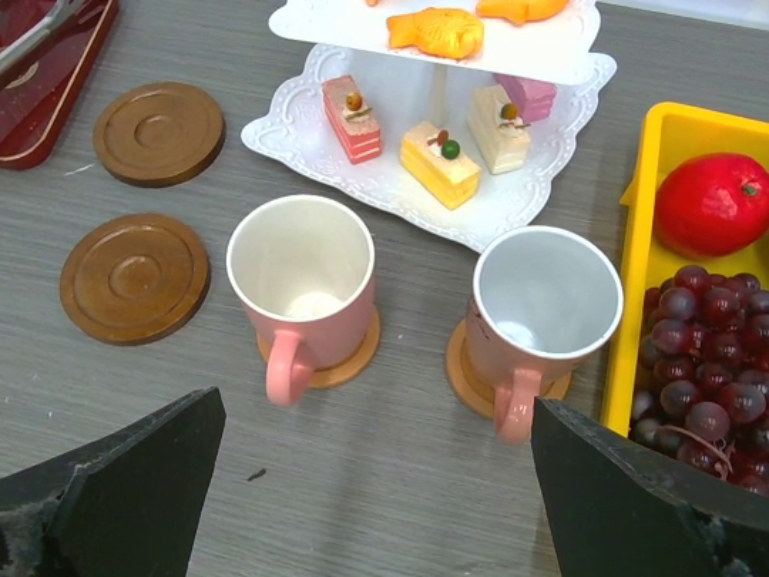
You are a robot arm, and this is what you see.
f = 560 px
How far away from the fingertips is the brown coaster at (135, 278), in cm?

33.2 cm

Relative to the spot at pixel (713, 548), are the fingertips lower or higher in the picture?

higher

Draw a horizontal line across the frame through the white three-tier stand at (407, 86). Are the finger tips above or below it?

below

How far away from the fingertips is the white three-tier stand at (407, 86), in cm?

43.2 cm

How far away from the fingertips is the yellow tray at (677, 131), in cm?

40.3 cm

